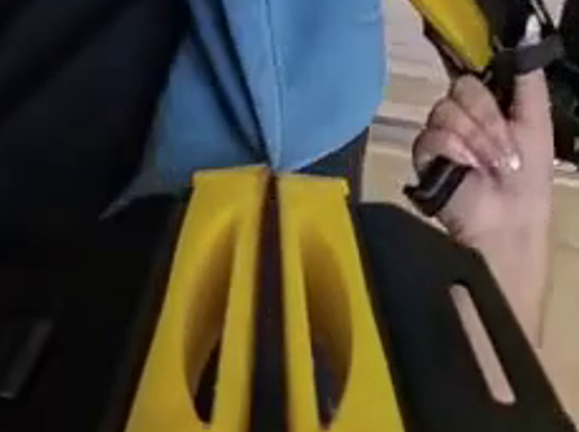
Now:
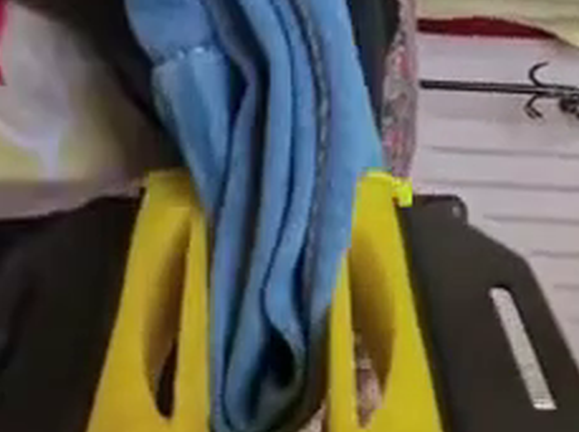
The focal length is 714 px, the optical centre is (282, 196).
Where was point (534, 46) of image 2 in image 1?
out of view
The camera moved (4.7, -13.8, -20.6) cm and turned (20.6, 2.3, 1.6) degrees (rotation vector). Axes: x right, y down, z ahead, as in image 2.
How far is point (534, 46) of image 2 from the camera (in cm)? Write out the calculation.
Match in image 1: out of view, so can't triangulate
Estimated depth ≈ 293.6 cm
